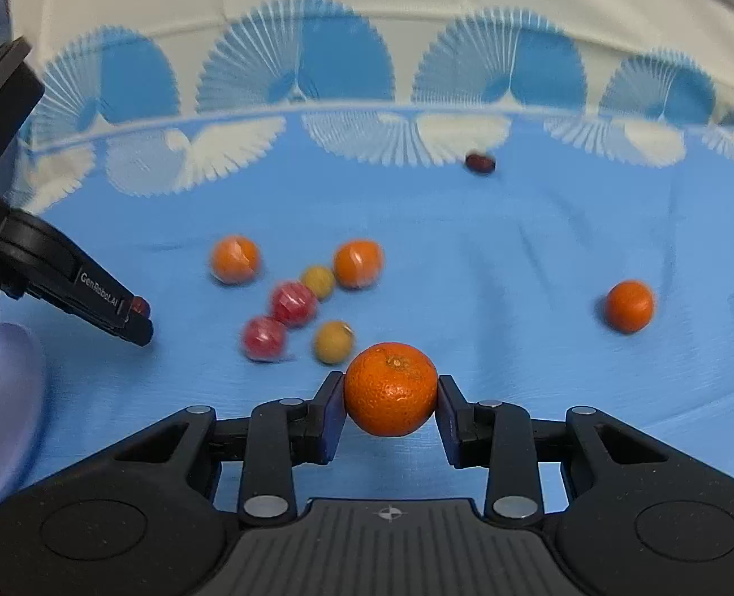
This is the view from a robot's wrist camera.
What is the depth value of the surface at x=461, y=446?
In this image, the depth of the surface at x=461, y=446 is roughly 93 mm.
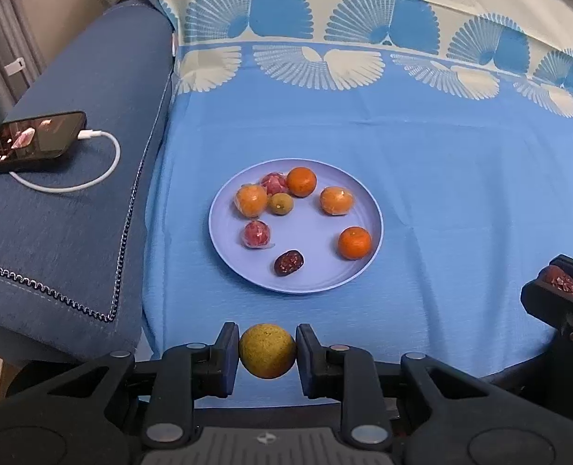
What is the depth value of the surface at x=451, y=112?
In this image, the depth of the surface at x=451, y=112 is roughly 582 mm.
